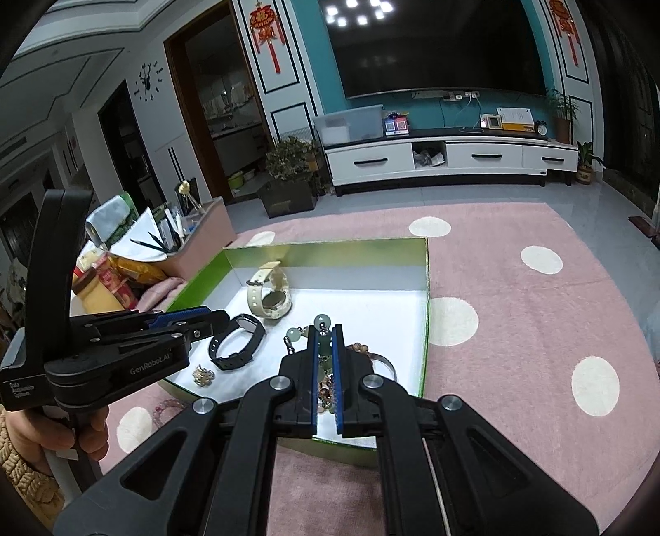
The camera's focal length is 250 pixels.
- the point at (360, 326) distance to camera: 0.27 m
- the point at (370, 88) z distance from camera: 1.52 m
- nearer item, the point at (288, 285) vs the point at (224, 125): the point at (288, 285)
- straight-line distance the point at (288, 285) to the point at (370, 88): 1.84 m
